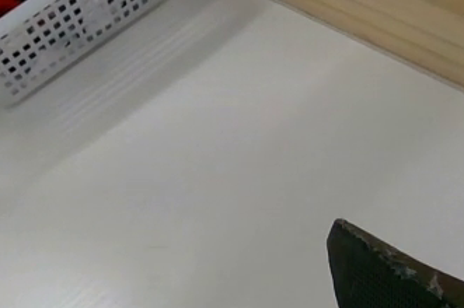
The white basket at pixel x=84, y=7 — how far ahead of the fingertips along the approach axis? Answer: Along where the gripper points, the separation between its tips and the white basket at pixel x=84, y=7 is 30.9 cm.
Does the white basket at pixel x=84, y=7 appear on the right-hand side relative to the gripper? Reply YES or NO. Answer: NO.
